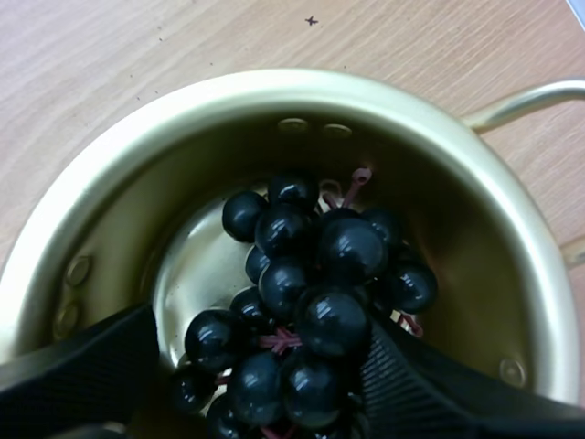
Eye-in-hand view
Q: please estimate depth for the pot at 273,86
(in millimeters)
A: 97
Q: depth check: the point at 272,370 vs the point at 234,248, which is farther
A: point at 234,248
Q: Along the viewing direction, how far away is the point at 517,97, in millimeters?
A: 95
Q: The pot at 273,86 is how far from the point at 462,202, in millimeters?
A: 67
